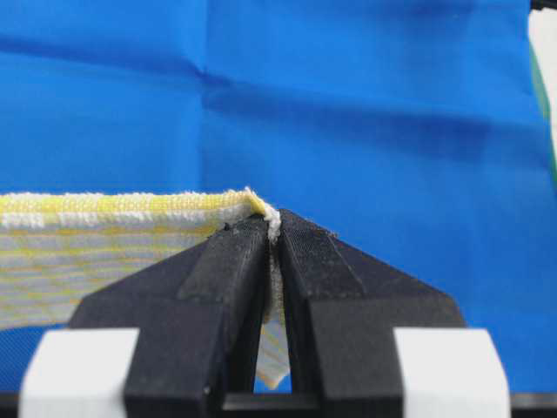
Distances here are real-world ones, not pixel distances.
Q1. Point [420, 151] from point [93, 97], distance?
A1. 22.2 cm

Q2. How much more distant from the viewpoint is point [278, 198] than point [16, 380]?
A2. 7.8 cm

Q3. how far away is point [417, 190] from point [477, 168]
A3. 5.3 cm

